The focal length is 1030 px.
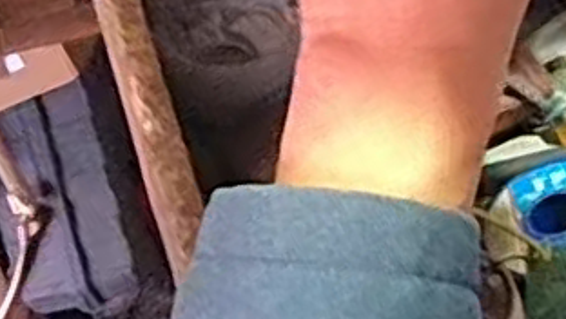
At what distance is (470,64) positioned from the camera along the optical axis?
29.8cm

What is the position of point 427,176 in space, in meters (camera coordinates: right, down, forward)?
(0.041, 0.005, 0.293)

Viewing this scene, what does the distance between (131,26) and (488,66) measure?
15.3 cm

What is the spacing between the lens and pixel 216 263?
30.5 cm

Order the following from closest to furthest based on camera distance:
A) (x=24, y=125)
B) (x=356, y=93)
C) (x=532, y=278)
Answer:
(x=356, y=93) < (x=532, y=278) < (x=24, y=125)

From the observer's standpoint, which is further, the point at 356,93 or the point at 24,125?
the point at 24,125

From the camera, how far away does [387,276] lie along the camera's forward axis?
28.5 cm

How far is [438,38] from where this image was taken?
29.6 cm

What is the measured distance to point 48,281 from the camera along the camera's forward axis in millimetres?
826

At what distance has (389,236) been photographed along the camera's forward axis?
287 mm

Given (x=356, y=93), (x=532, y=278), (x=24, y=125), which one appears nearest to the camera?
(x=356, y=93)

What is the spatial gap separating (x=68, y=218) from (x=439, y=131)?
572 millimetres

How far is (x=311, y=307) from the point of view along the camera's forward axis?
285mm

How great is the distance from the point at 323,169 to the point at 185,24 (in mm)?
177

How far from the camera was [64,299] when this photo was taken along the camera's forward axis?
0.831m

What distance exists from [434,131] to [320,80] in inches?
1.47

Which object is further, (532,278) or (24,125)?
(24,125)

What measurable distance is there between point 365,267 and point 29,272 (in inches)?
23.06

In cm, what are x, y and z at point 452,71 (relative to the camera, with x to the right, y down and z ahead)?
(4.8, -2.5, 29.7)

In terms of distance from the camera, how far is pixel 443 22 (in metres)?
0.296

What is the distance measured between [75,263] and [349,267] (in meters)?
0.574

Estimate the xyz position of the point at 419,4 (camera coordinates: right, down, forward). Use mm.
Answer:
(39, -45, 297)
